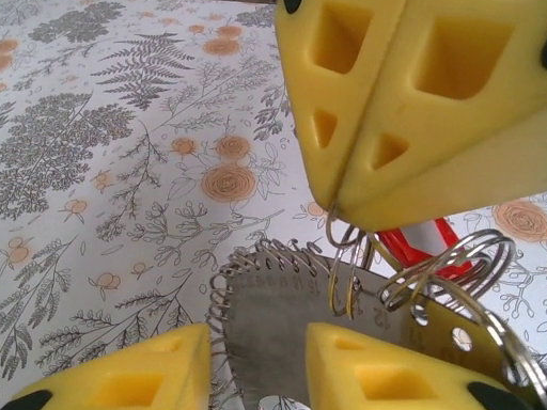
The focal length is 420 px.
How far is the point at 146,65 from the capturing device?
1.359 feet

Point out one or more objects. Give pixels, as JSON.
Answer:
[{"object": "keyring", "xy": [279, 317]}]

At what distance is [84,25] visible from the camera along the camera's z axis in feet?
1.572

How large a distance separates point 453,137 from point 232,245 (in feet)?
0.703

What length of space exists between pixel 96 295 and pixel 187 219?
7.4 cm

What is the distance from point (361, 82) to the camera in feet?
0.214

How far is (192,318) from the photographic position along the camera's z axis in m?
0.226

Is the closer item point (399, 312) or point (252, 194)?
point (399, 312)

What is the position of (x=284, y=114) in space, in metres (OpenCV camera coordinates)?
(0.009, -0.079, 0.364)

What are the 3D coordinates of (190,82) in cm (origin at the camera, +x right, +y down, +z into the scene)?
(-8.0, -11.8, 39.4)

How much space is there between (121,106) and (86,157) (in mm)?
73

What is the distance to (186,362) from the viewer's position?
73mm

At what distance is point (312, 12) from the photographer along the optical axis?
7.1 centimetres

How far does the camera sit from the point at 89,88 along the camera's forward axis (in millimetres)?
381

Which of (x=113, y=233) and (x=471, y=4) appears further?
(x=113, y=233)

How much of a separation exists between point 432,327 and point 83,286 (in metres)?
0.204

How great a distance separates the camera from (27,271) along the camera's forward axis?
0.785 feet

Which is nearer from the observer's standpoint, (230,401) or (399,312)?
(399,312)
